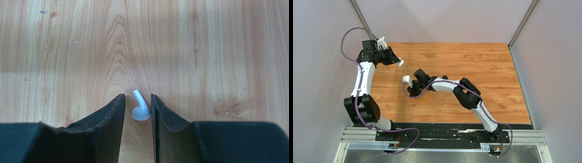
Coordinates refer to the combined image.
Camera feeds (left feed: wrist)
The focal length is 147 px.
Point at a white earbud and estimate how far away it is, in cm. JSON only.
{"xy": [140, 109], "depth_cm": 15.1}
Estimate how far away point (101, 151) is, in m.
0.072
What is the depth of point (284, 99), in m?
0.140
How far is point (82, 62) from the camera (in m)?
0.164
